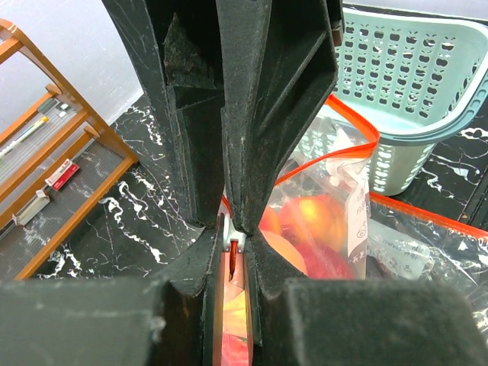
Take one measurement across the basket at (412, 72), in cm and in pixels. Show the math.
Real size ≈ 22.7 cm
Edges: (399, 192), (417, 18)
Apparent size = √((417 - 399)² + (192 - 18)²) = 175 px
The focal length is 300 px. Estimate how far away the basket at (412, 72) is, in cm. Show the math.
Distance from the camera = focal length · real size / apparent size = 300 · 22.7 / 175 = 38.9 cm
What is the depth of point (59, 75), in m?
0.435
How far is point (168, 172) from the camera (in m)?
0.588
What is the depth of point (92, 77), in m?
0.669
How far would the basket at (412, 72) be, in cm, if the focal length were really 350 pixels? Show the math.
Distance from the camera = focal length · real size / apparent size = 350 · 22.7 / 175 = 45.4 cm
